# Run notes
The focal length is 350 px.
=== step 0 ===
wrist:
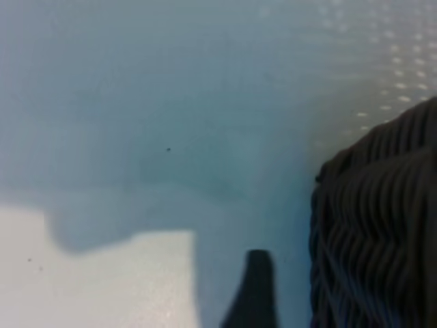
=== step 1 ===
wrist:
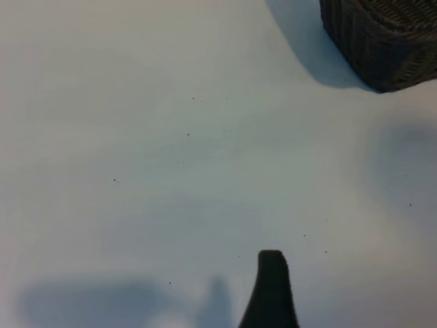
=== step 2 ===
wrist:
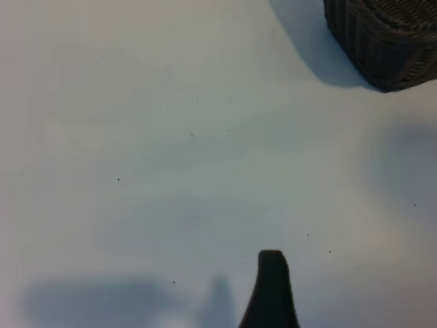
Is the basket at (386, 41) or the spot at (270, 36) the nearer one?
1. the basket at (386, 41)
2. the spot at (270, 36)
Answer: 1.
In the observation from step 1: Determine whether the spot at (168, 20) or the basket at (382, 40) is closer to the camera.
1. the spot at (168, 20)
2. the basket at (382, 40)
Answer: 2.
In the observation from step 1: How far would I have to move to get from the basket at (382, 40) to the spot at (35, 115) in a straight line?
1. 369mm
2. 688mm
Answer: 1.
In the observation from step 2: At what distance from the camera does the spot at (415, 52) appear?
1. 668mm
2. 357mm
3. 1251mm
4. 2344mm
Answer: 2.
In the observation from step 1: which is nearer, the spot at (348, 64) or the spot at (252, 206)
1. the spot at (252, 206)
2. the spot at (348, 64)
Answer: 1.
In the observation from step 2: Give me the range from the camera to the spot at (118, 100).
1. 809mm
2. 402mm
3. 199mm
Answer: 2.
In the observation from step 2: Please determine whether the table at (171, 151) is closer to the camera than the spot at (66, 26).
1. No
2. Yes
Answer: 2.
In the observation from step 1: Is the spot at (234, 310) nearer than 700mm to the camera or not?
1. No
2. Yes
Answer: 2.
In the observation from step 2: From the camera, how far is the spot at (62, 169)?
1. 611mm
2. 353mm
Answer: 2.
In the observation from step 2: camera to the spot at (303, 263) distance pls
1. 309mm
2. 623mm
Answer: 1.
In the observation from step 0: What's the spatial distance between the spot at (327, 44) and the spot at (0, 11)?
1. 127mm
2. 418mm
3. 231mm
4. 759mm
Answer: 1.
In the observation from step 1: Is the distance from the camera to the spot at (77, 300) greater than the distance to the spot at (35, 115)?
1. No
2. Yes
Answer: 1.
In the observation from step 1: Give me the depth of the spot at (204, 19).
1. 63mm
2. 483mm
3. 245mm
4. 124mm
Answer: 2.
